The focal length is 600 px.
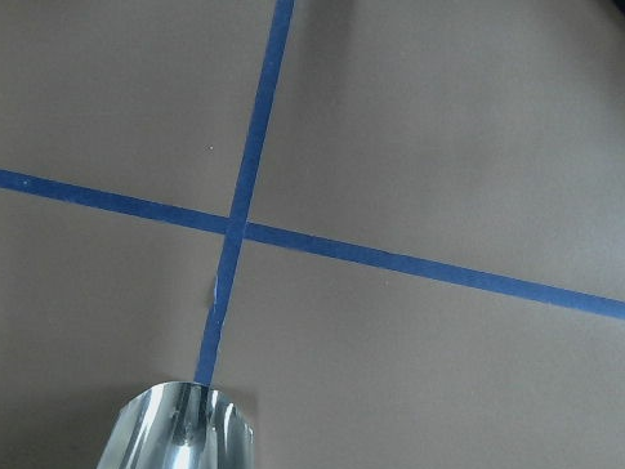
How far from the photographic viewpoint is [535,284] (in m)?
0.352

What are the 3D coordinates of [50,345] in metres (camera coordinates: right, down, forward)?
(-0.145, 0.062, 0.322)

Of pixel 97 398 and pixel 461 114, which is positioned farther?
pixel 461 114

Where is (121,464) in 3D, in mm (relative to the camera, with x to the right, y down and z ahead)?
(-99, 120, 303)

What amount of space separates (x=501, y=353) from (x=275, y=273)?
139 mm

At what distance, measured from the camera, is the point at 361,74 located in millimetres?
343

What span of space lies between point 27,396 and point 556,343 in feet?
0.988

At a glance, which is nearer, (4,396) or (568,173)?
(4,396)

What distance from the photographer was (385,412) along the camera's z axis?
1.119 ft

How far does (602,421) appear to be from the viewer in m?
0.355

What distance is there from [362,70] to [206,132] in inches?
3.76

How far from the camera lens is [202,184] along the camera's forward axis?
1.090 ft

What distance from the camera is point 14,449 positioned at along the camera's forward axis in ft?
1.044

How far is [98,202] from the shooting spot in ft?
1.069

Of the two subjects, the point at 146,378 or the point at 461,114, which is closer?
the point at 146,378

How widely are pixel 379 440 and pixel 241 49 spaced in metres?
0.235

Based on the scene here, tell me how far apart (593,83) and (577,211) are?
0.076m

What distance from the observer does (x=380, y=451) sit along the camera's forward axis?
13.40 inches

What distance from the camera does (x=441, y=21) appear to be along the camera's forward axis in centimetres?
34.9

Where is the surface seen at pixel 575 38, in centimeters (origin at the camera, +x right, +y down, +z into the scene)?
(15.2, -11.4, 35.7)
